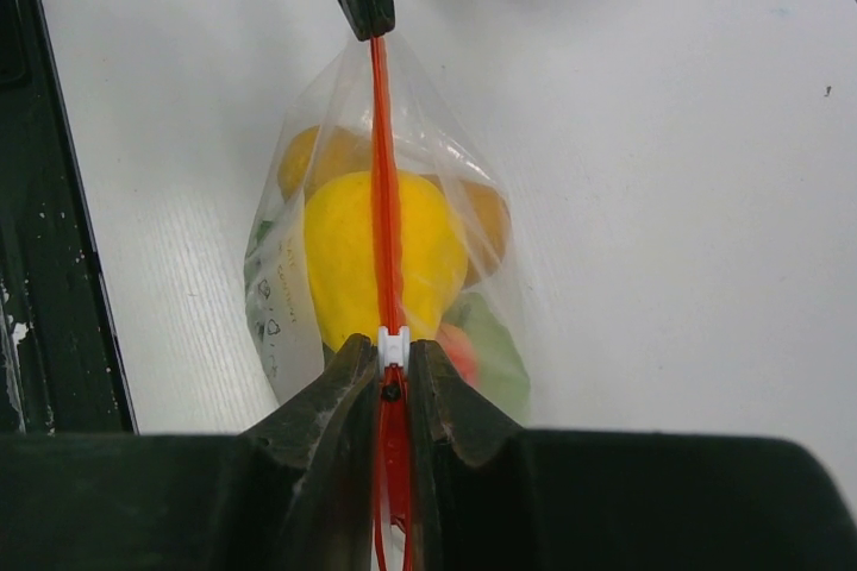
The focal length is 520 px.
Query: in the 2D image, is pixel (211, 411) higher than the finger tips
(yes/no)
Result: No
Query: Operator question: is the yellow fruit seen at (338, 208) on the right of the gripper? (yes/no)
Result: No
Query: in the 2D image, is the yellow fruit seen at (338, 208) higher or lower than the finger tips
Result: Higher
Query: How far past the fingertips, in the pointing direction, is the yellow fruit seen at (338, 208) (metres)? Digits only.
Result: 0.052
